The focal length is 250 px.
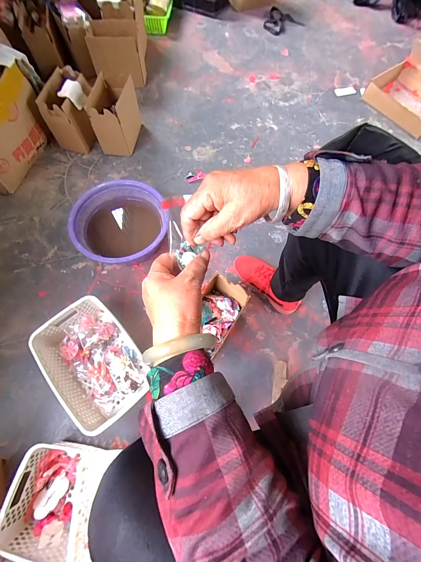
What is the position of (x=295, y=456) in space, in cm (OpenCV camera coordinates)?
(10.4, 21.5, 30.4)

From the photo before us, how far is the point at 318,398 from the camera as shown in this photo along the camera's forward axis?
0.24 metres

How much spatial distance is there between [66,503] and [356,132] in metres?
1.33

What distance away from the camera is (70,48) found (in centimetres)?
109.6

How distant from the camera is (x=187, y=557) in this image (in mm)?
175

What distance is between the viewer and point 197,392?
20.7cm

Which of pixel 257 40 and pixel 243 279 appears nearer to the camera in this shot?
pixel 243 279

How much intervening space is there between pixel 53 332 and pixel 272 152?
41.09 inches

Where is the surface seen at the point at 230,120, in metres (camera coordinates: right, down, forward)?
(0.089, -0.719, 1.108)

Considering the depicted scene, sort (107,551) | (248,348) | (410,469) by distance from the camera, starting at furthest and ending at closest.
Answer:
(248,348)
(107,551)
(410,469)

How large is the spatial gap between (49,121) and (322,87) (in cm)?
123.8

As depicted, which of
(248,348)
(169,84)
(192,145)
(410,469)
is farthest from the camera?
(169,84)

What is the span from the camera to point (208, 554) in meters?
0.17

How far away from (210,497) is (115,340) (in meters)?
0.58

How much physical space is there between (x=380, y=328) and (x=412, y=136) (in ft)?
4.33

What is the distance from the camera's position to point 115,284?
79.1 cm

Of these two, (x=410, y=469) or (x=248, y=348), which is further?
(x=248, y=348)

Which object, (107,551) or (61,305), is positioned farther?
(61,305)

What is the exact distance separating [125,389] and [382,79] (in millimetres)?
1674

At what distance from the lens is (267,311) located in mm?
769

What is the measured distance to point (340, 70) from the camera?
126.2 cm

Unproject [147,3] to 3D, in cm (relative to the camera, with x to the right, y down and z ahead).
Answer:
(-34.4, -151.7, 135.7)

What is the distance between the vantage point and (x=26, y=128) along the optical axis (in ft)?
2.88
